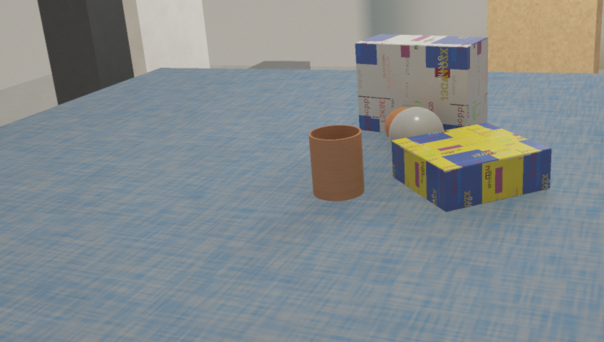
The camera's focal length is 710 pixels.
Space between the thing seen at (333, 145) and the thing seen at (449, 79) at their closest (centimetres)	15.9
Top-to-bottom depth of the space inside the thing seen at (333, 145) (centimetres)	5.7
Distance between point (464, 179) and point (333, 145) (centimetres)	11.9
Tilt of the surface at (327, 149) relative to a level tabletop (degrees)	90
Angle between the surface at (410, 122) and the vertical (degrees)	42
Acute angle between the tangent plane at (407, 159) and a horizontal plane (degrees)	90
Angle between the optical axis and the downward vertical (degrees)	70
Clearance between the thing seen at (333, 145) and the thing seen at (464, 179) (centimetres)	3.6
